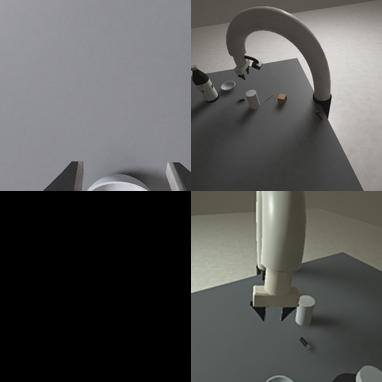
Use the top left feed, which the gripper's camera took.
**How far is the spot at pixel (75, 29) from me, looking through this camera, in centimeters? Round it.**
approximately 16 centimeters

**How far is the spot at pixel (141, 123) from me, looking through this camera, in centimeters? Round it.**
approximately 19 centimeters

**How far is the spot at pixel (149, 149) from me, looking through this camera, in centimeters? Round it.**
approximately 20 centimeters

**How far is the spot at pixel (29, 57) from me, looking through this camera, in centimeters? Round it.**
approximately 17 centimeters

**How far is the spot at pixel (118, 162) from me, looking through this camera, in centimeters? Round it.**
approximately 22 centimeters

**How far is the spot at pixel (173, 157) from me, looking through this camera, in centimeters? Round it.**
approximately 20 centimeters

